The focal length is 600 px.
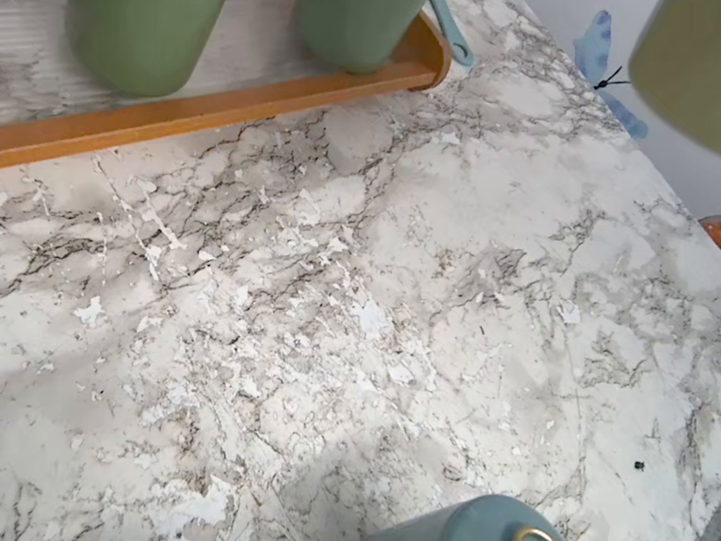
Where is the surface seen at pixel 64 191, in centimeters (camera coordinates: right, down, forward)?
(-14.7, -3.7, 27.8)

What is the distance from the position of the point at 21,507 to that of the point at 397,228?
282mm

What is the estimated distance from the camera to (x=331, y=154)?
0.415 metres

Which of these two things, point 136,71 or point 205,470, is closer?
point 205,470

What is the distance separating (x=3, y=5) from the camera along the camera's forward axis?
0.992 feet

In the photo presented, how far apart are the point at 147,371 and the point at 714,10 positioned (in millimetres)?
231

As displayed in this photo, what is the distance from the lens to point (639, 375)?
49.4 cm

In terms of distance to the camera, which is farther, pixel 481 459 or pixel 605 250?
pixel 605 250

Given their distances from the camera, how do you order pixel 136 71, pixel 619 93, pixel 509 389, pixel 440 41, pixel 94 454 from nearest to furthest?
1. pixel 94 454
2. pixel 136 71
3. pixel 509 389
4. pixel 440 41
5. pixel 619 93

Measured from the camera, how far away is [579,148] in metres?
0.633

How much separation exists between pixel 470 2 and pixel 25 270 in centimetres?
54.8

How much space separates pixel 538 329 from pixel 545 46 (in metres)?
0.376

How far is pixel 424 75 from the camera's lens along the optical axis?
0.483 m

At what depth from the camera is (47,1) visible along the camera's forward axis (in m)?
0.323

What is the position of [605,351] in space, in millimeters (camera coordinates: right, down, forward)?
(169, 56, 485)

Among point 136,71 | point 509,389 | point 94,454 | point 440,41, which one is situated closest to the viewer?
point 94,454

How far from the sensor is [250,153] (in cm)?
37.0

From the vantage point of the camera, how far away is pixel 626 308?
53.3cm

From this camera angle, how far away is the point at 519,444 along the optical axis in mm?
383

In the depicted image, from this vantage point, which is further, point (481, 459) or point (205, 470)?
point (481, 459)

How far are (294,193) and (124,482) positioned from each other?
19.8 centimetres

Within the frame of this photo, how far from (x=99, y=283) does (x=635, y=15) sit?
0.691 m

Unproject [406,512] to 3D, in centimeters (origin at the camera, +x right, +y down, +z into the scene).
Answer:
(2.0, 11.4, 31.0)
